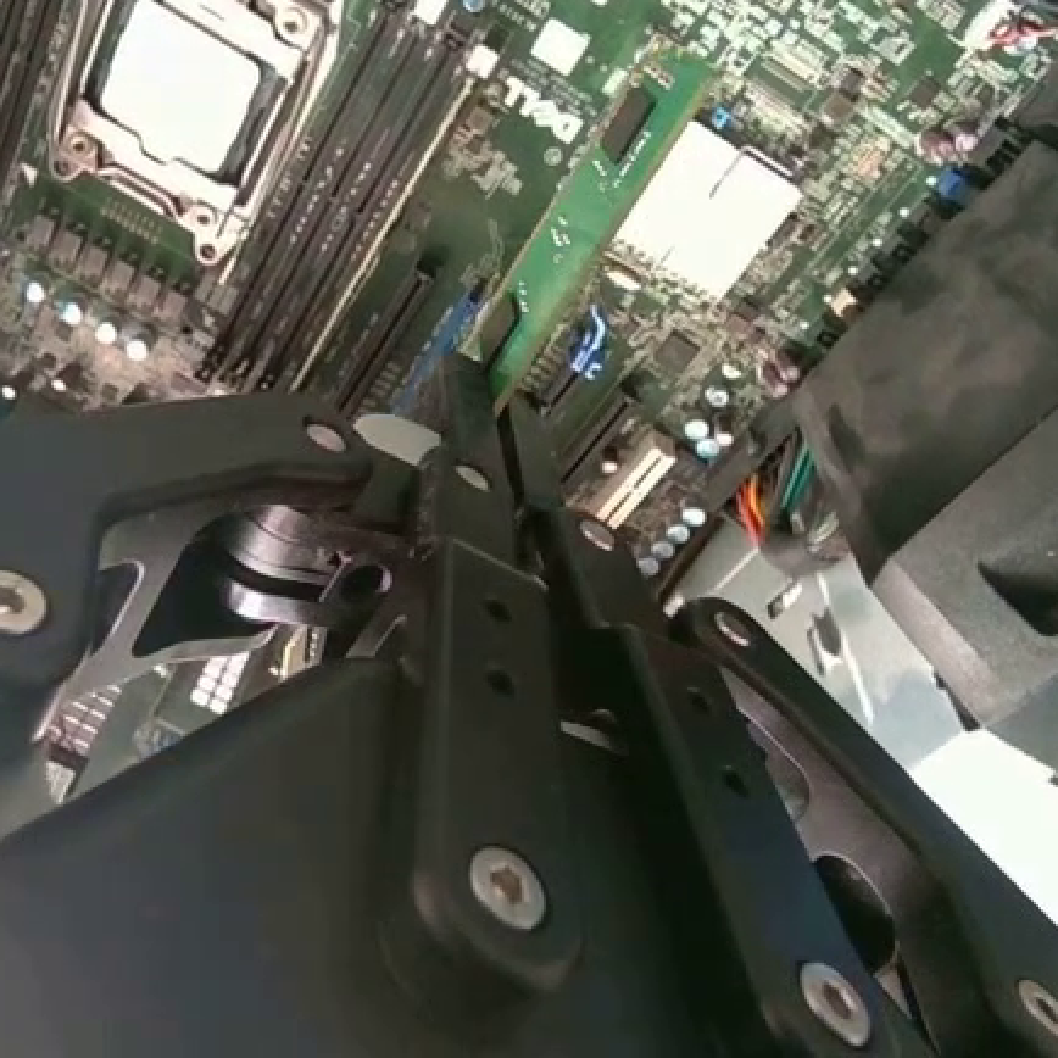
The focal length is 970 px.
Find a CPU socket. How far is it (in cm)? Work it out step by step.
Pixel: (196, 69)
Edges: (73, 39), (301, 133)
Size in the image = √((301 − 73)² + (133 − 39)²) = 247 px
True size ≈ 7.6 cm
Distance from the camera = focal length × true size / size in the image = 970 × 7.6 / 247 = 29.8 cm
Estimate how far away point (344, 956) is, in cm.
6.4
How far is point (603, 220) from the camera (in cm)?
15.9
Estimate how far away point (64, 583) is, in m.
0.078
